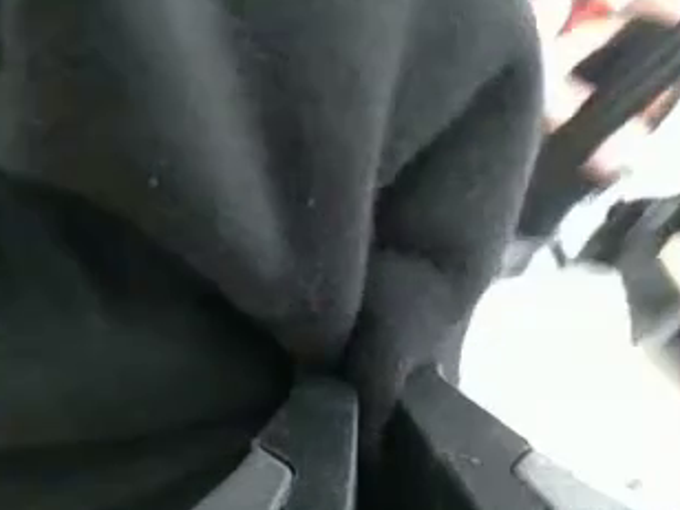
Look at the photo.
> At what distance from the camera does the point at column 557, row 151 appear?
72.3 cm
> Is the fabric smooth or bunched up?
It is bunched up into folds near the gripper's jaws.
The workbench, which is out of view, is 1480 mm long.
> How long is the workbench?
The workbench is 1480 mm long.
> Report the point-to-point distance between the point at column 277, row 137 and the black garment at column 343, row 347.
3.0 cm
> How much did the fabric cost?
Can't tell from the photo.
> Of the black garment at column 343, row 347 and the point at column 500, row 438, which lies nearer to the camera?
the point at column 500, row 438
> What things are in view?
A pair of gripper jaws, some dark fabric, and a blurry bright background with dark and reddish shapes.
